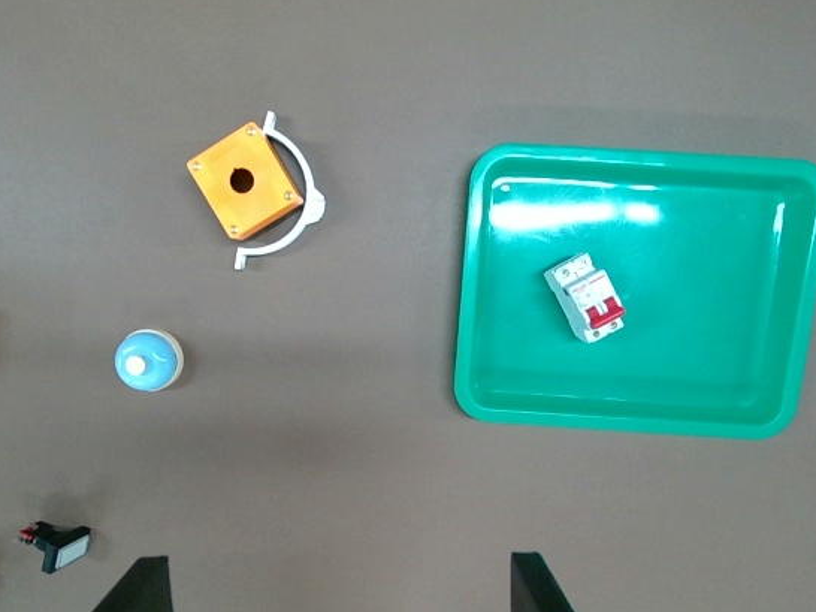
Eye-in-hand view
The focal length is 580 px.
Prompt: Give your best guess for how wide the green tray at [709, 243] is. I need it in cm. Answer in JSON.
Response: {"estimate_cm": 32.7}

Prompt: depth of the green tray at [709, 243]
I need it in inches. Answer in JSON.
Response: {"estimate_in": 21.9}

